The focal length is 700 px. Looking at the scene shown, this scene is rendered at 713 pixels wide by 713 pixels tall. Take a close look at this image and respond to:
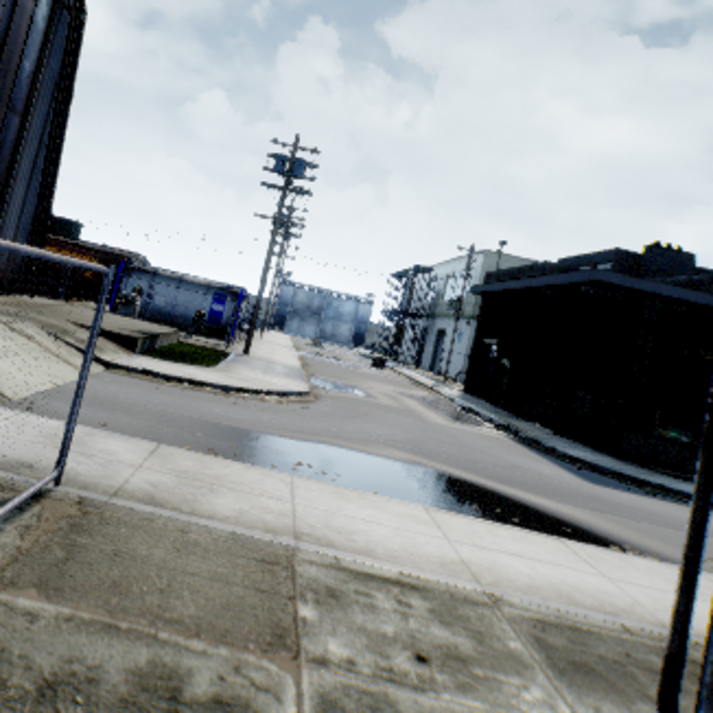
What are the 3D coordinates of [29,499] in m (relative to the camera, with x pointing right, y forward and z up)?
(-2.96, 6.29, -1.25)

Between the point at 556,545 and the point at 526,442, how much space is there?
14.5m

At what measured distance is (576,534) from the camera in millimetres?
11929

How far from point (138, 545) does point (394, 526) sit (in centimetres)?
357

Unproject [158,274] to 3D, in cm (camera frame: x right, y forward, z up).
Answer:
(-1096, 3721, 462)

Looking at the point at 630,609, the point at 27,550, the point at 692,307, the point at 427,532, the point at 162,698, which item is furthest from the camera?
the point at 692,307

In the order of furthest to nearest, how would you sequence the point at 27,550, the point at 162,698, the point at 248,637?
1. the point at 27,550
2. the point at 248,637
3. the point at 162,698

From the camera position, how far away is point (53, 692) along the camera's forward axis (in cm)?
375

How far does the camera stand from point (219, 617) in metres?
5.10

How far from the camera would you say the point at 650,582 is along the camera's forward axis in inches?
365

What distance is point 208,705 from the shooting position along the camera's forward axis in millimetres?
4052

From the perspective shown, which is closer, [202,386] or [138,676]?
[138,676]

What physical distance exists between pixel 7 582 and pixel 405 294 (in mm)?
62190

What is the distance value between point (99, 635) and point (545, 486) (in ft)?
42.3

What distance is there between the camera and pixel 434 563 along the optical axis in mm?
7694

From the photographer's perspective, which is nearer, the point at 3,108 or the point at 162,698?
the point at 162,698

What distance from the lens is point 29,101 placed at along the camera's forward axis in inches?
853

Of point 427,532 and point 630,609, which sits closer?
point 630,609

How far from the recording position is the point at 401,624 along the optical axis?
5893 mm

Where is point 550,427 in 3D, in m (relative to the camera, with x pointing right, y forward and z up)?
(7.60, 29.97, -2.57)

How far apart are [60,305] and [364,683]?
23.9 m

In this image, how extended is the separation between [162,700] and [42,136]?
974 inches

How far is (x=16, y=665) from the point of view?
386 centimetres
